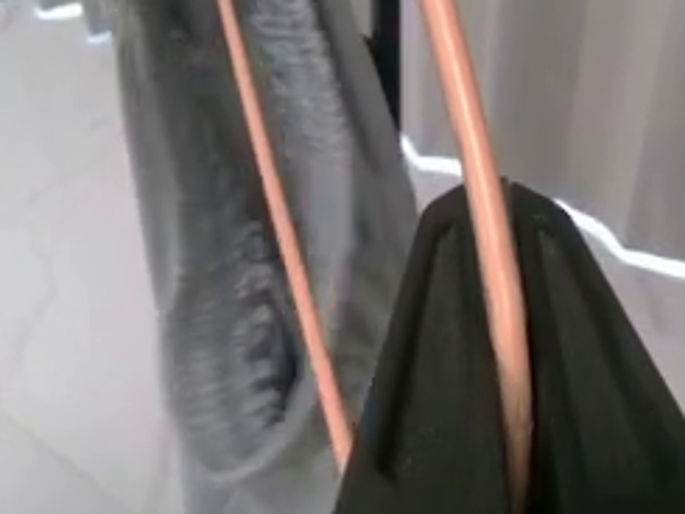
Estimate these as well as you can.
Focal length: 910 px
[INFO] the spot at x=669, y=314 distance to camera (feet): 5
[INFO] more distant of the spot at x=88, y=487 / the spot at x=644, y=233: spot at x=644, y=233
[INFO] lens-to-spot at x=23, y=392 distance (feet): 5
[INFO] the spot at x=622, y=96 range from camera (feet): 4
